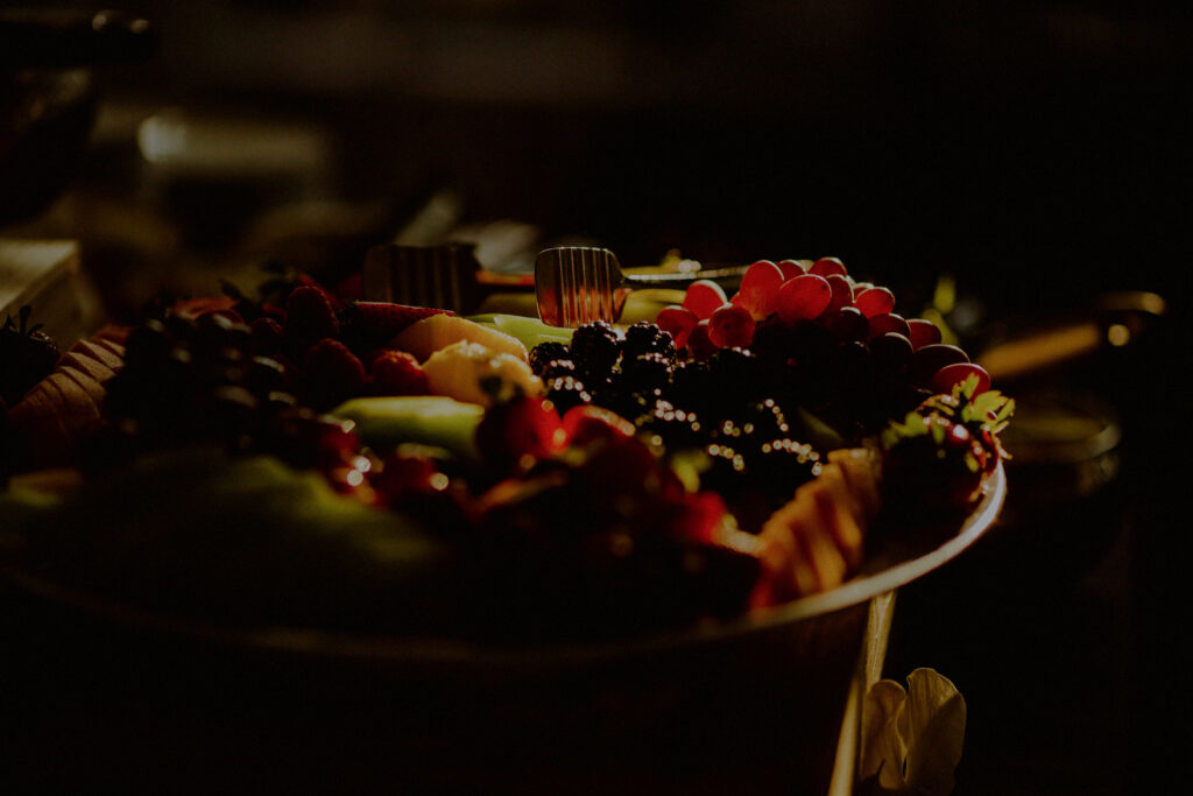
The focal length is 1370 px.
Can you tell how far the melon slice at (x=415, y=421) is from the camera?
48.9 centimetres.
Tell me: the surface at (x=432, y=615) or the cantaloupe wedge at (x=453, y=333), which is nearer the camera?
The surface at (x=432, y=615).
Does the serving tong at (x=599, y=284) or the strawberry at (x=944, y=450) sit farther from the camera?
The serving tong.
